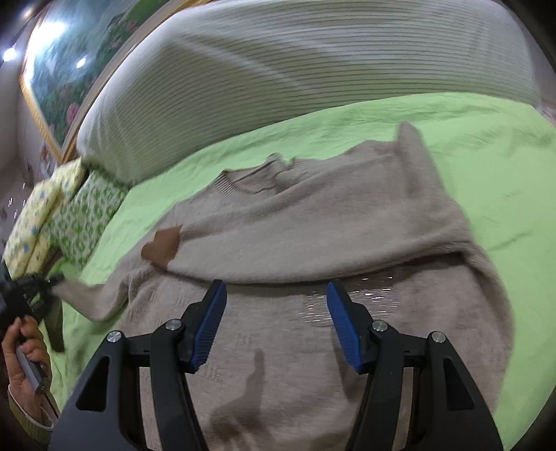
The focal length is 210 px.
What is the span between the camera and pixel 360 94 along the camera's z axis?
0.966 ft

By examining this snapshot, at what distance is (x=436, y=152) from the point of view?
0.204m

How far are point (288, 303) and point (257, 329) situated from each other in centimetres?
3.5

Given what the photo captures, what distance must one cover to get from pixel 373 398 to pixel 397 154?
0.234 m

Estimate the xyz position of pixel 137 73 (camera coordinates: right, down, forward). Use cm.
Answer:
(-29.2, -33.3, 28.4)

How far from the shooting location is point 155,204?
43.1 centimetres

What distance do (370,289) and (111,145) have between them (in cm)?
67.9

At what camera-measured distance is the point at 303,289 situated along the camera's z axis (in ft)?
0.578

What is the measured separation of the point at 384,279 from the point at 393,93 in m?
0.333

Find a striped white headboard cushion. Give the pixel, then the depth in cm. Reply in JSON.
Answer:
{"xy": [296, 76], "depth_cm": 29.0}

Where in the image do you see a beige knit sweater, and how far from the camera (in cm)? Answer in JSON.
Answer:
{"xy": [312, 221], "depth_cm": 21.8}

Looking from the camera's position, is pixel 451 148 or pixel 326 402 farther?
pixel 451 148

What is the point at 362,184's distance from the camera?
20.7 centimetres

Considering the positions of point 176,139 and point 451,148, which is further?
point 176,139

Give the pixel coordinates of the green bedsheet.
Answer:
[486,145]

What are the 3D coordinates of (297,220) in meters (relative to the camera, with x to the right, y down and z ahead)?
(0.023, -0.012, 0.228)

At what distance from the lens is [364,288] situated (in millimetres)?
147

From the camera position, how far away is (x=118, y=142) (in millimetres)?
432

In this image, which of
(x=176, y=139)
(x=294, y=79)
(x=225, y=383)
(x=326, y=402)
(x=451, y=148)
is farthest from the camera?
(x=176, y=139)

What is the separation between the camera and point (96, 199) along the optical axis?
1.668ft
